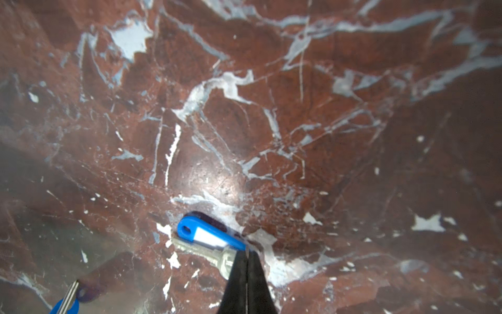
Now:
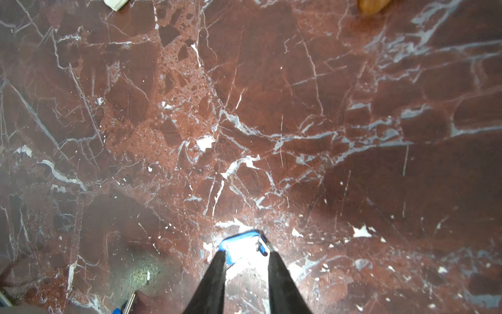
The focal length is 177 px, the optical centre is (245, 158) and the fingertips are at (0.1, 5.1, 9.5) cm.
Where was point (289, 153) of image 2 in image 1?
[320, 68]
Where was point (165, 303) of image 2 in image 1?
[116, 288]
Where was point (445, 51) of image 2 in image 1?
out of view
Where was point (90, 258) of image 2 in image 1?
out of view
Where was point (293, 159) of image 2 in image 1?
[327, 84]
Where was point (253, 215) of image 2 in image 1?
[238, 188]
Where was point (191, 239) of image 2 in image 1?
[136, 217]
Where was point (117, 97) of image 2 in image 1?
out of view
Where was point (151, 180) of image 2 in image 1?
[43, 120]
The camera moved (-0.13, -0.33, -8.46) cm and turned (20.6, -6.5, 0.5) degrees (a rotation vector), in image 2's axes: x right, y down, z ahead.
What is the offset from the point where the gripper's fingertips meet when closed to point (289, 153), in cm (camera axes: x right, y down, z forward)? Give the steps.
Same point in image 1: (320, 68)
Lens distortion: small
With the camera's turn undone = (320, 68) rotated by (-20.6, 6.5, -0.5) degrees = (335, 135)
Parallax in x = 335 - 289 = 46 px
Pixels from centre = 335 - 245 = 90 px
Depth = (focal length · move right - pixels from centre · move ahead) / parallax = (177 · (-0.13) - 90 · (-8.46)) / 46 = (-23.01 - (-761.4)) / 46 = 738.39 / 46 = 16.1 cm
Right of the camera = (x - centre x) · depth / focal length = (289 - 245) · 16.1 / 177 = 4.0 cm
Down from the camera = (y - centre y) · depth / focal length = (153 - 158) · 16.1 / 177 = -0.5 cm
Offset = (right, down, depth) - fingertips = (4.0, -0.5, 16.1) - (0.1, 5.1, 9.5) = (3.9, -5.6, 6.6) cm
Is that point where the fingertips would close? no
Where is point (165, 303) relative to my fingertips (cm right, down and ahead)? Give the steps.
Same point in image 1: (116, 288)
Lens distortion: small
With the camera's turn undone = (116, 288) rotated by (-20.6, 6.5, -0.5) degrees = (99, 408)
Parallax in y = 408 - 303 = 105 px
Pixels from centre = 408 - 158 = 250 px
Depth = (focal length · move down - pixels from centre · move ahead) / parallax = (177 · (-0.33) - 250 · (-8.46)) / 105 = (-58.41 - (-2115)) / 105 = 2056.59 / 105 = 19.6 cm
Right of the camera ≈ -8.9 cm
Down from the camera ≈ 15.1 cm
Offset = (right, down, depth) - fingertips = (-8.9, 15.1, 19.6) - (0.1, 5.1, 9.5) = (-9.0, 10.0, 10.1) cm
Is that point where the fingertips would close? no
